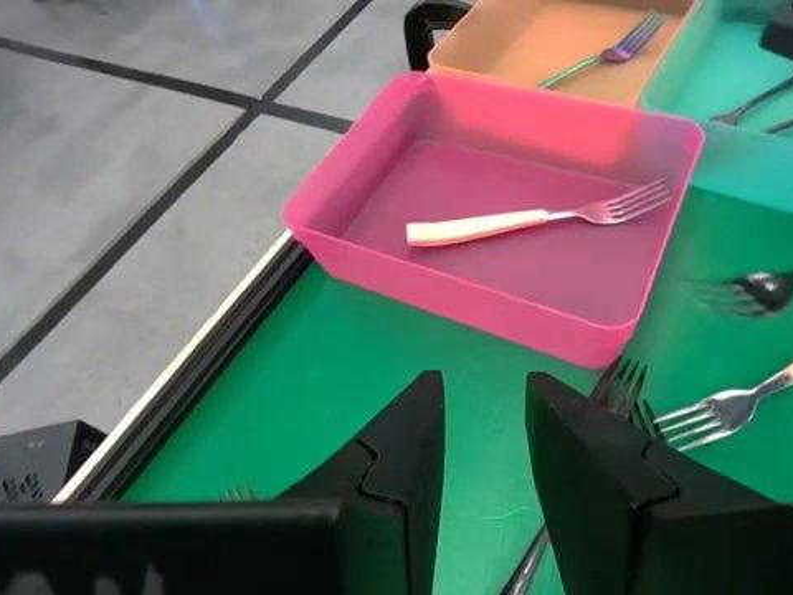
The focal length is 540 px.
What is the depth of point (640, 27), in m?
0.539
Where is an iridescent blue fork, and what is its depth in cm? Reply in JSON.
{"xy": [630, 47], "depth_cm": 53.1}
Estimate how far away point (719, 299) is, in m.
0.367
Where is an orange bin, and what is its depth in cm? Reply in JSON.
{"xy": [519, 40], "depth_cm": 57.8}
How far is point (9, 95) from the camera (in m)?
2.402
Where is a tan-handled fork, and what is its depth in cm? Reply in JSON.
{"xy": [717, 415], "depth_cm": 32.2}
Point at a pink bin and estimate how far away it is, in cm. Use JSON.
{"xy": [465, 147], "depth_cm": 48.7}
